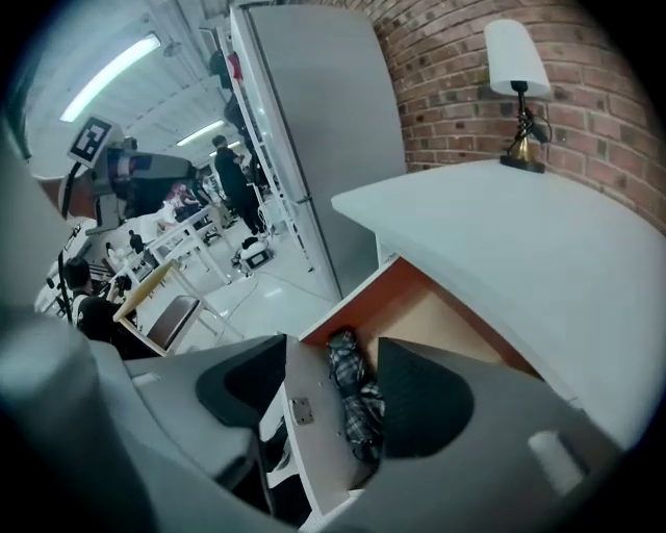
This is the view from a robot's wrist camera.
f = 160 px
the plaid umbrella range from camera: 0.22 meters
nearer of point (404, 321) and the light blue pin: Light blue pin not found
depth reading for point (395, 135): 0.53 meters
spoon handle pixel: Not visible
